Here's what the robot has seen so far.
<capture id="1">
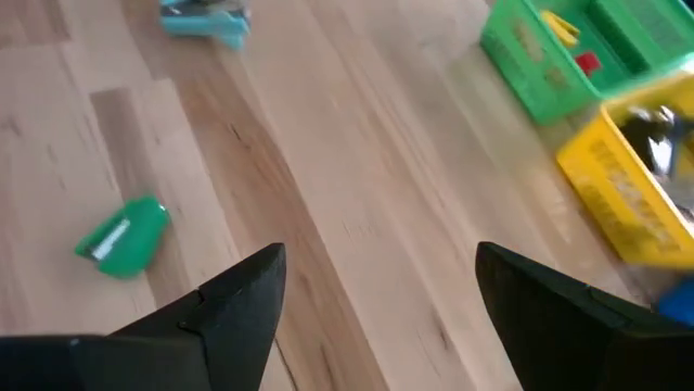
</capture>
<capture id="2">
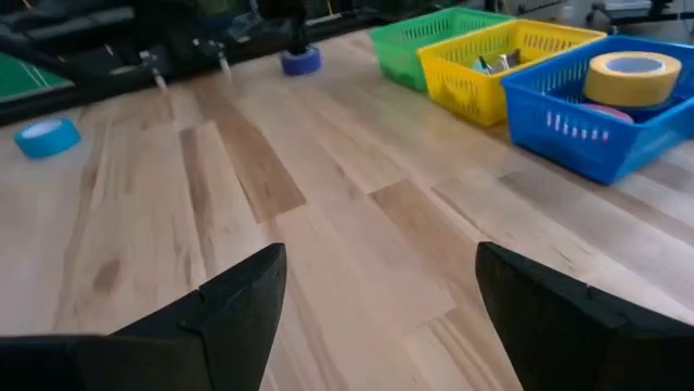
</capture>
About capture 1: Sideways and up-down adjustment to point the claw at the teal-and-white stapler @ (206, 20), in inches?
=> Jog 4.0 inches left and 3.2 inches up.
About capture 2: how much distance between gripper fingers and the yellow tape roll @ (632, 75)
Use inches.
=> The fingertips are 11.2 inches from the yellow tape roll @ (632, 75).
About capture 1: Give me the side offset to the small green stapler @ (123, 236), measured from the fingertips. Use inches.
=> Looks like 4.6 inches left.
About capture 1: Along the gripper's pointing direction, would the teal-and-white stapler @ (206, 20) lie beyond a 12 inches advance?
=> No.
